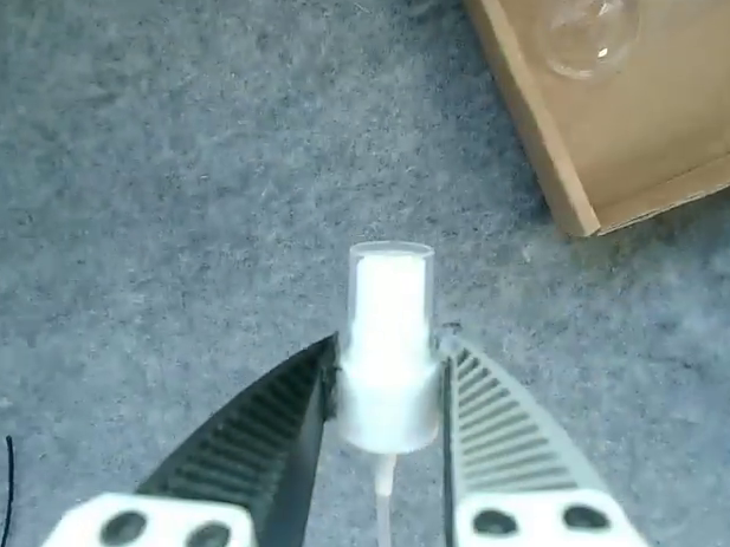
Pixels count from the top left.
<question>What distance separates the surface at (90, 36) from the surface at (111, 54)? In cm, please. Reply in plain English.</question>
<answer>The estimated distance from the surface at (111, 54) to the surface at (90, 36) is 1.2 cm.</answer>
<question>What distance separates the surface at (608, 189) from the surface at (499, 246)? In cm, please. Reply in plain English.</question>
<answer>The estimated distance from the surface at (499, 246) to the surface at (608, 189) is 4.8 cm.</answer>
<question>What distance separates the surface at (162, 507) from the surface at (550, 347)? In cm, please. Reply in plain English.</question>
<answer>The estimated distance from the surface at (550, 347) to the surface at (162, 507) is 18.8 cm.</answer>
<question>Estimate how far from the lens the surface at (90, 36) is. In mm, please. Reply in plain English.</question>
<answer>Along the camera's viewing axis, the surface at (90, 36) is 231 mm out.</answer>
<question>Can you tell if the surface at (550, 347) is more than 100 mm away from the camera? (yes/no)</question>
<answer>yes</answer>
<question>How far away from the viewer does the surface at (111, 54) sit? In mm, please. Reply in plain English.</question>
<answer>The z-distance from the camera to the surface at (111, 54) is 232 mm.</answer>
